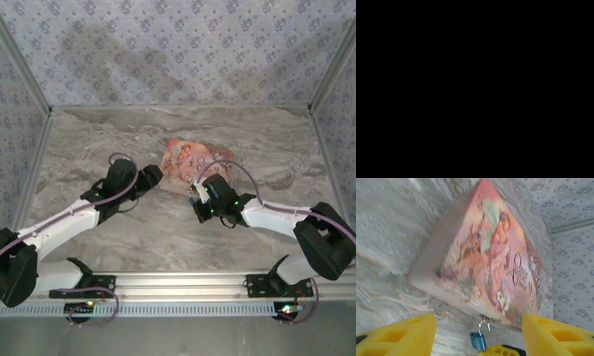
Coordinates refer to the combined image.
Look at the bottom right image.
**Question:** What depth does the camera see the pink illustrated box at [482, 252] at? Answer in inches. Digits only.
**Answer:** 7.5

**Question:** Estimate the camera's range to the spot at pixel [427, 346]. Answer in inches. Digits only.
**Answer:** 3.1

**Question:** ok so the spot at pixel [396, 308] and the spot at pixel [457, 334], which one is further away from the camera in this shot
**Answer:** spot at pixel [457, 334]

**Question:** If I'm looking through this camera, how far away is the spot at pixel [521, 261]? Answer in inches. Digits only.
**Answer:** 10.7

